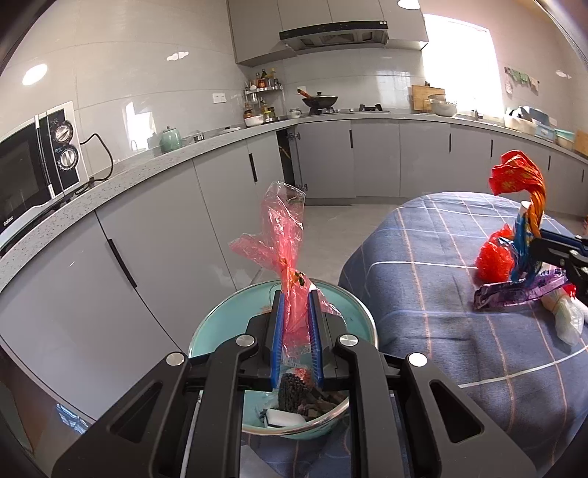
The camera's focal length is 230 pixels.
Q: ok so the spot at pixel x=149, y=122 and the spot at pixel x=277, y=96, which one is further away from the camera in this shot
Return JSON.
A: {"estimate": "spot at pixel x=277, y=96"}
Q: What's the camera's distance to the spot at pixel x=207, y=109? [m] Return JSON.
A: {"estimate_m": 1.45}
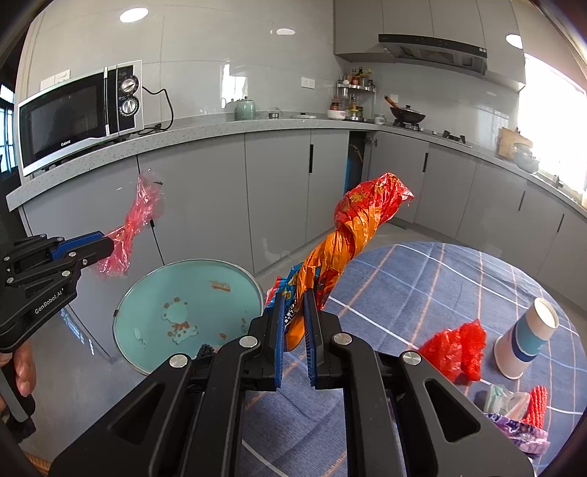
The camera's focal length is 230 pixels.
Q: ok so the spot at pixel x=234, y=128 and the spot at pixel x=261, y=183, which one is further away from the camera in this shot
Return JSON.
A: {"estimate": "spot at pixel x=261, y=183"}
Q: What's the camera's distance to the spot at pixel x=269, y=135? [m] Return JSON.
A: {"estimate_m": 0.85}
